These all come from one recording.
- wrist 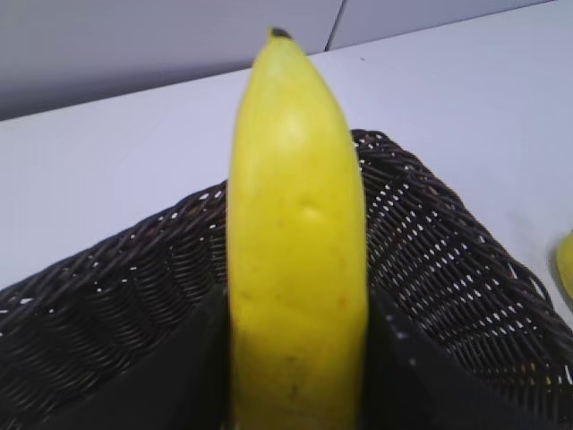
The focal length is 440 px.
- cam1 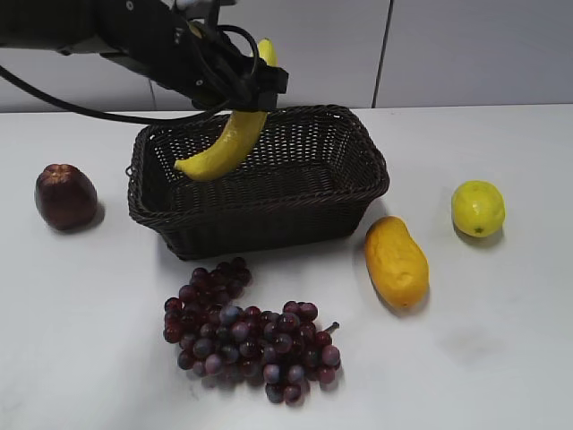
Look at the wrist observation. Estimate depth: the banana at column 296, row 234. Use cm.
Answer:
8.8 centimeters
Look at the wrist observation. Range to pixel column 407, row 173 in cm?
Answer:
23.9 centimeters
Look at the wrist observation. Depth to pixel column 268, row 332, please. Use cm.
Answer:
9.1 centimeters
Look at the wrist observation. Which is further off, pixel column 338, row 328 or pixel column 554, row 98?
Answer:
pixel column 554, row 98
